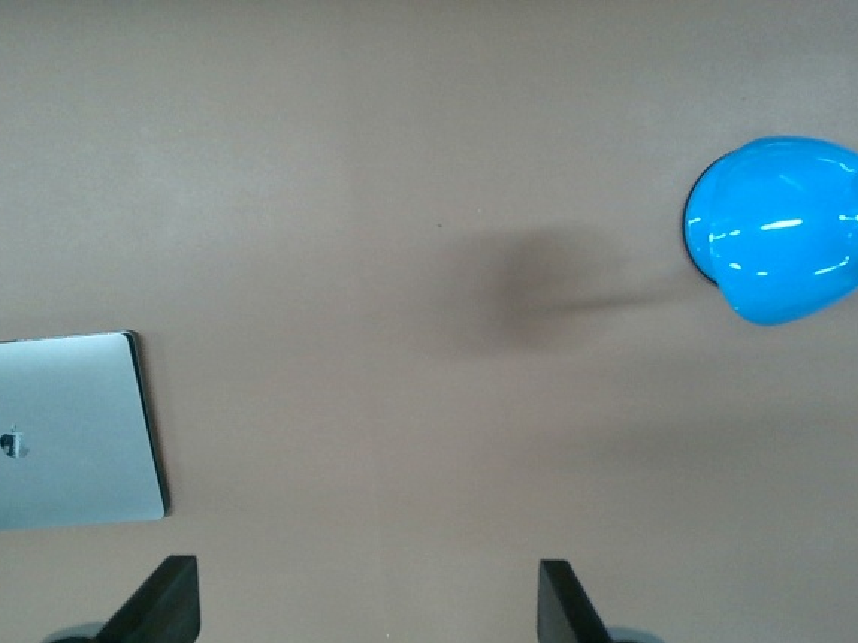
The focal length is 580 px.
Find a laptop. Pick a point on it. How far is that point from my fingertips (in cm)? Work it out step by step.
Where the fingertips would meet: pixel (373, 571), depth ≈ 16.4 cm
Laptop: pixel (41, 426), depth ≈ 62.0 cm
Ahead = object depth - fingertip depth = 62.0 - 16.4 = 45.6 cm
Right of the fingertips ≈ -39.0 cm
Down from the fingertips ≈ 1.1 cm
Distance = √(ahead² + right² + down²) = √(45.6² + (-39.0)² + 1.1²) = 60.0 cm
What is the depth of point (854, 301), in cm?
58.6
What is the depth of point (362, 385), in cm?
61.3
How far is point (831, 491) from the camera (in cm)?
62.4
